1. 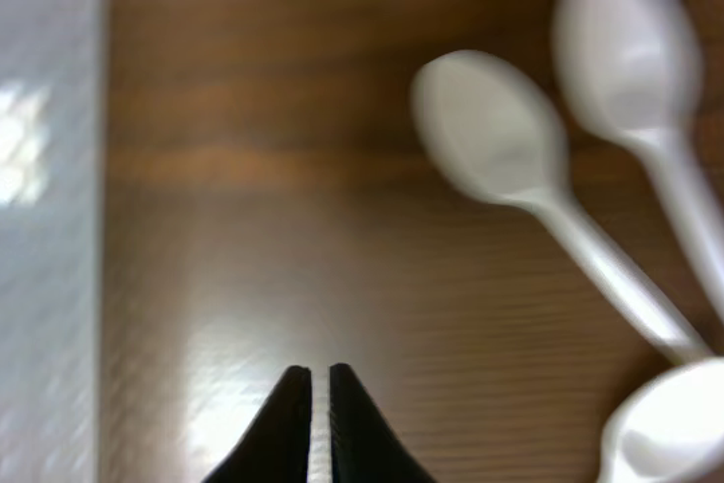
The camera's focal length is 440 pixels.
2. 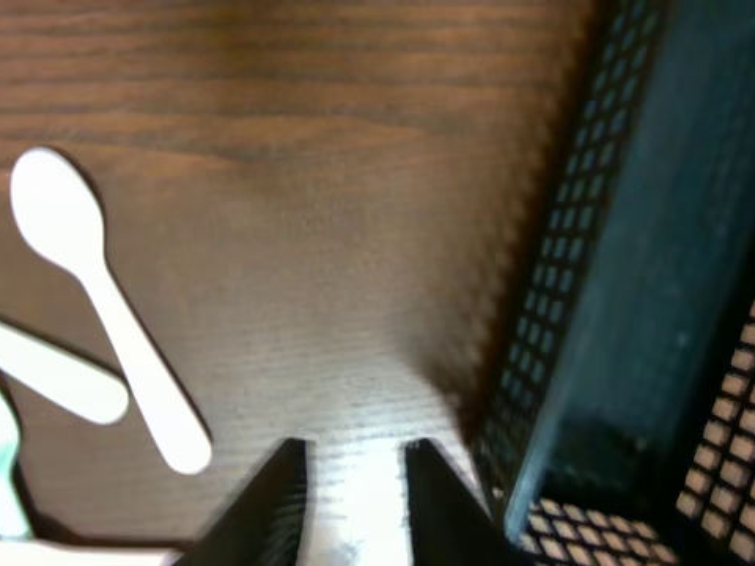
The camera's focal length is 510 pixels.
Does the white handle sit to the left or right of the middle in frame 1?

right

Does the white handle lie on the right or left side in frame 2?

left

